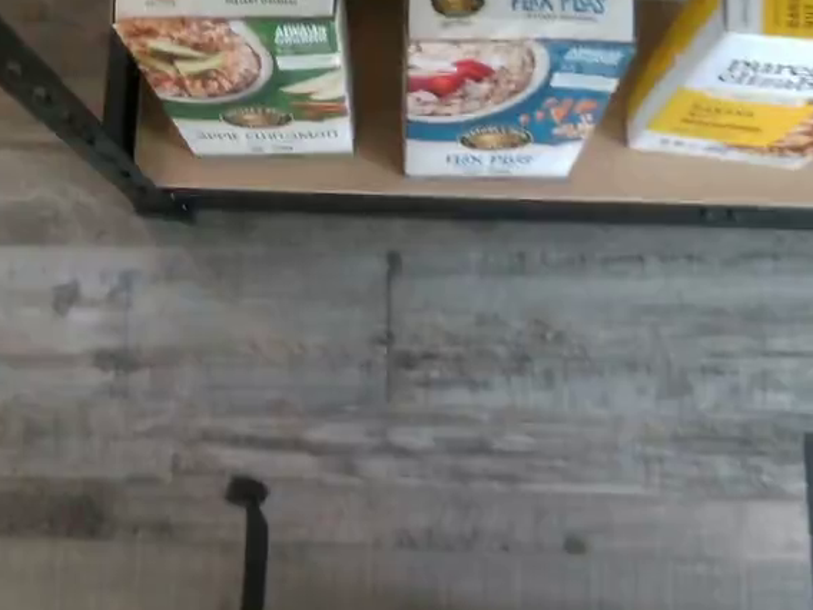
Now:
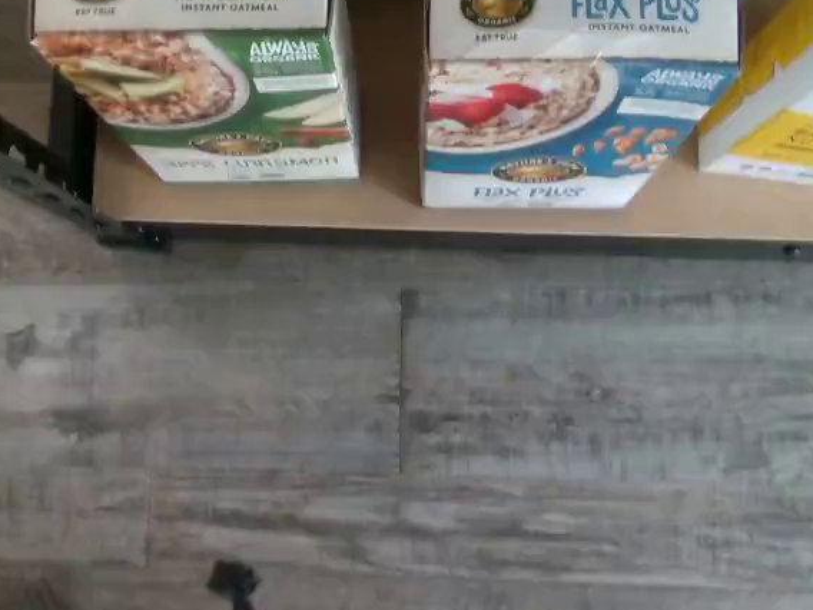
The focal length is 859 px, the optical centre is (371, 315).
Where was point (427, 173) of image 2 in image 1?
[408, 142]
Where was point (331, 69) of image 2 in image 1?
[335, 50]
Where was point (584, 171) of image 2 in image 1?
[531, 139]
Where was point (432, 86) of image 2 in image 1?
[411, 61]
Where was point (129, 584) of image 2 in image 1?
[157, 498]
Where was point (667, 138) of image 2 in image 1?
[591, 108]
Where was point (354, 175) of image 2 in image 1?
[349, 149]
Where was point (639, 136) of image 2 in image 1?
[569, 107]
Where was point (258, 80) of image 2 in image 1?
[279, 59]
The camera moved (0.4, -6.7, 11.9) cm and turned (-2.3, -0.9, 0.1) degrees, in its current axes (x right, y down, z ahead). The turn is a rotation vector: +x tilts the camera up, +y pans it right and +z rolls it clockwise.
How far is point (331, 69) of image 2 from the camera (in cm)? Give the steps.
Match in image 1: (335, 50)
Lens distortion: small
Without the rotation = (335, 50) rotated by (2.3, 0.9, -0.1) degrees = (348, 12)
Disparity in y = 12 - 69 = -57 px
Pixels from centre = 12 - 315 = -303 px
Depth = (focal length · move down - pixels from centre · move ahead) / disparity = (859 · (-6.7) - (-303) · 11.9) / (-57) = (-5755.3 - (-3605.7)) / (-57) = -2149.6 / (-57) = 37.7 cm
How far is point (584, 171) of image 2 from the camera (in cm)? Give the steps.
Match in image 1: (531, 139)
Lens distortion: small
Without the rotation = (531, 139) rotated by (2.3, 0.9, -0.1) degrees = (546, 102)
Disparity in y = 102 - 171 = -69 px
Pixels from centre = 102 - 315 = -213 px
Depth = (focal length · move down - pixels from centre · move ahead) / disparity = (859 · (-6.7) - (-213) · 11.9) / (-69) = (-5755.3 - (-2534.7)) / (-69) = -3220.6 / (-69) = 46.7 cm
